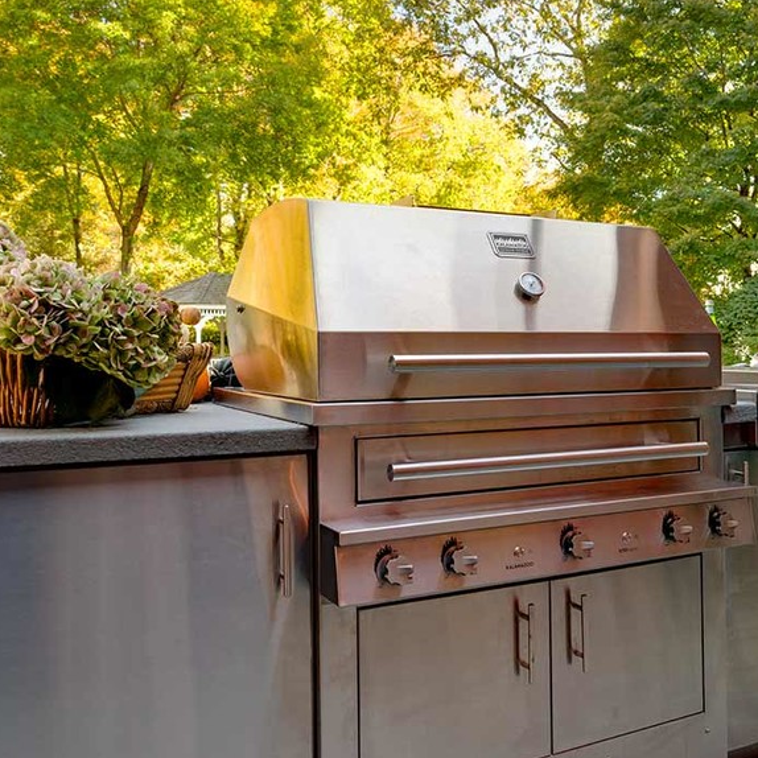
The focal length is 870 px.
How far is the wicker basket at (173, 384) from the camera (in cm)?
167.5
